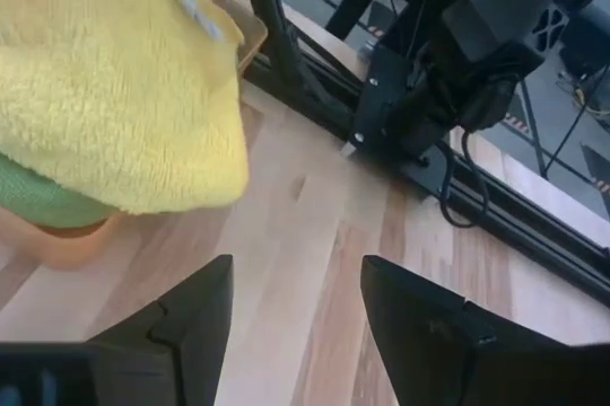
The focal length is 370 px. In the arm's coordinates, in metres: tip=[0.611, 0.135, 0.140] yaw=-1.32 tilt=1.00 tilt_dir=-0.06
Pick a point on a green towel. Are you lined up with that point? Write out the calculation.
Green towel: at (44, 203)
Where the gripper would land if lowered straight down: (176, 354)
Gap right in the picture ≈ -0.088 m
Gap up in the picture ≈ 0.056 m
Picture right, in the arm's axes = (cos(yaw), sin(yaw)) = (cos(-1.32), sin(-1.32)) = (0.248, -0.969)
Picture up, in the arm's axes = (-sin(yaw), cos(yaw)) = (0.969, 0.248)
Move = gap right × picture right + gap up × picture up = -0.088 × (0.248, -0.969) + 0.056 × (0.969, 0.248) = (0.032, 0.099) m
New position = tip + move = (0.611, 0.135) + (0.032, 0.099) = (0.643, 0.234) m
Distance to move = √(0.032² + 0.099²) = 0.104 m
Lined up (within 0.02 m)? 0.104 ≥ 0.02, so no
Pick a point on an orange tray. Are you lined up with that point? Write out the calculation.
Orange tray: at (64, 248)
Where the gripper would land if lowered straight down: (176, 354)
Gap right in the picture ≈ -0.075 m
Gap up in the picture ≈ 0.045 m
Picture right, in the arm's axes = (cos(yaw), sin(yaw)) = (cos(-1.32), sin(-1.32)) = (0.248, -0.969)
Picture up, in the arm's axes = (-sin(yaw), cos(yaw)) = (0.969, 0.248)
Move = gap right × picture right + gap up × picture up = -0.075 × (0.248, -0.969) + 0.045 × (0.969, 0.248) = (0.025, 0.084) m
New position = tip + move = (0.611, 0.135) + (0.025, 0.084) = (0.636, 0.219) m
Distance to move = √(0.025² + 0.084²) = 0.088 m
Lined up (within 0.02 m)? 0.088 ≥ 0.02, so no
